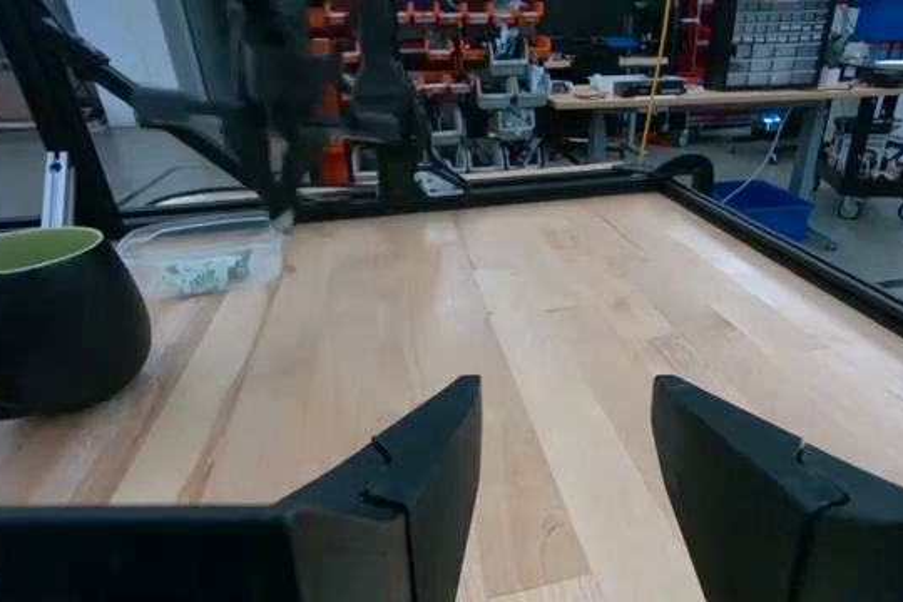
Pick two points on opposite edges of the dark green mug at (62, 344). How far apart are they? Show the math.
True size ≈ 12.3 cm
Opposite edges: (62, 228), (62, 412)
Size in pixels = 412 − 228 = 184 px
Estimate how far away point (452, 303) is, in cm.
48.2
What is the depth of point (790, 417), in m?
0.335
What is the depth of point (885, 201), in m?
3.259
